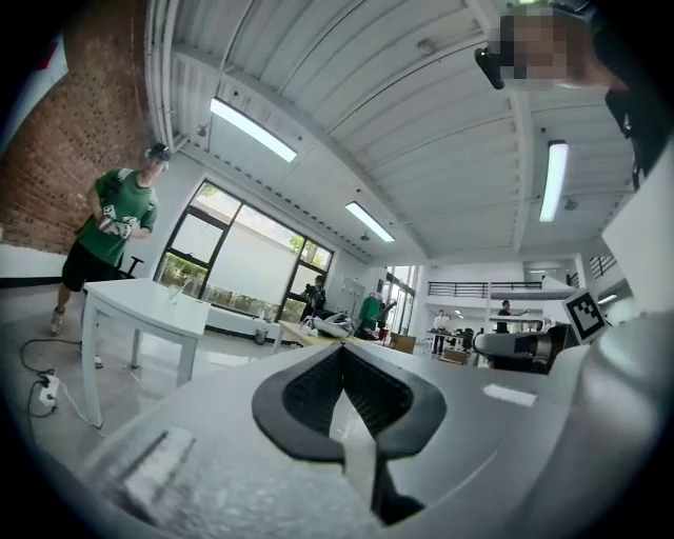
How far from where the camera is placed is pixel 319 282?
359.9cm

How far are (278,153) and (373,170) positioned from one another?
3.997 feet

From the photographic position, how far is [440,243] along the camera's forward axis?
3067 millimetres

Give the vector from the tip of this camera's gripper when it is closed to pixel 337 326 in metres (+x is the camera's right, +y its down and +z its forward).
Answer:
(-0.024, 0.525, 1.347)

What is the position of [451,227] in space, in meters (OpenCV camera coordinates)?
(2.012, -0.688, 2.480)

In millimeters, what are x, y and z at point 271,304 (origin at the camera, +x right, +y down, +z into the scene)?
(-1481, 844, 3265)

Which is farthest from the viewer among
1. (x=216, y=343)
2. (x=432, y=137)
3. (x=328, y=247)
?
(x=328, y=247)

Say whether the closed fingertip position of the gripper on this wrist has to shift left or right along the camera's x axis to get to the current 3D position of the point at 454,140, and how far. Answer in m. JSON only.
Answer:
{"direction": "right", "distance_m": 1.176}

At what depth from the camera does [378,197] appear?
2.162 m

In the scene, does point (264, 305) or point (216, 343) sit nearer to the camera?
point (216, 343)

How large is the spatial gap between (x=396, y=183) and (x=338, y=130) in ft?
3.446

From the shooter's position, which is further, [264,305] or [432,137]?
[264,305]

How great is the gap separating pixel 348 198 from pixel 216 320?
3.148 metres

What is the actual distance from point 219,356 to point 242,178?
2978mm

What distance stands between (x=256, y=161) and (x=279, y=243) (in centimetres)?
175.6

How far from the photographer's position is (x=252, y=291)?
3.014m

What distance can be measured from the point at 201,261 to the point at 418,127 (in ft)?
12.300

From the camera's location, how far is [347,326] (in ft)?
5.180

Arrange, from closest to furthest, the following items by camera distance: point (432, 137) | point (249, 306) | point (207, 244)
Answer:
point (432, 137) < point (207, 244) < point (249, 306)

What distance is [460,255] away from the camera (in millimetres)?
2990

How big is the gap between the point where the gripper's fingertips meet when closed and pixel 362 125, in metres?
2.016

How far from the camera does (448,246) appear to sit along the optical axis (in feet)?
10.047

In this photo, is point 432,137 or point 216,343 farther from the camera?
point 216,343

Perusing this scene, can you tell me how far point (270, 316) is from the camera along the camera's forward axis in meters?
3.232

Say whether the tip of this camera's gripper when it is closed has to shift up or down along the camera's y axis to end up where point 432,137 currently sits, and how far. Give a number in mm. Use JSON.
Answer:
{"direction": "up", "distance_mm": 1391}

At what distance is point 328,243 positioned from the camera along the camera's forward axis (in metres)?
4.114

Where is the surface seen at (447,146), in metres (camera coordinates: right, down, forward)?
(1.151, -1.277, 1.267)
